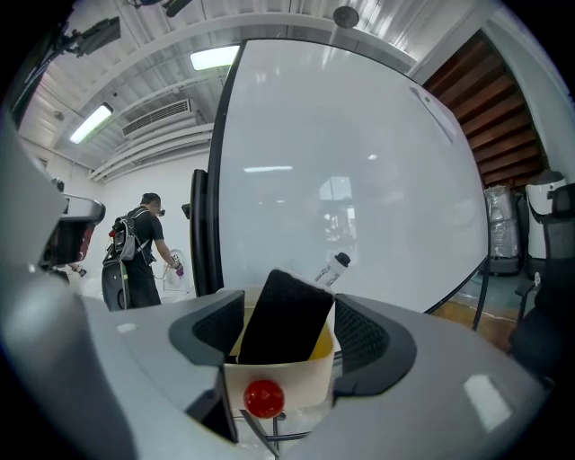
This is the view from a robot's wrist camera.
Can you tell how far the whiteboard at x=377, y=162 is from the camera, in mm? Depth: 214mm.
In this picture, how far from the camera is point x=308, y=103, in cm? It's about 21cm away.
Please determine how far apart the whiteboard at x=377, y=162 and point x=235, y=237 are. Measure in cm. About 28cm, straight-line.
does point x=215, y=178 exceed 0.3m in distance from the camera Nope.
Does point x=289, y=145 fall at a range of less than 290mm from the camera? Yep.
